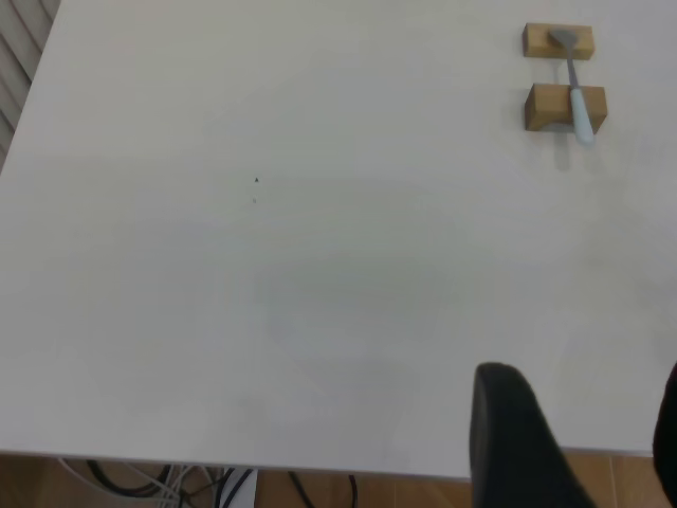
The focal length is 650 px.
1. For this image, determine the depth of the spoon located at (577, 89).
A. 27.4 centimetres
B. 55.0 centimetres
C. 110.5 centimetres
B.
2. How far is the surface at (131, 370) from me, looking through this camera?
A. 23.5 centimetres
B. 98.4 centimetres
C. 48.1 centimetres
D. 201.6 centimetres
C.
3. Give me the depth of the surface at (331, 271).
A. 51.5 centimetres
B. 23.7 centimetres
A.
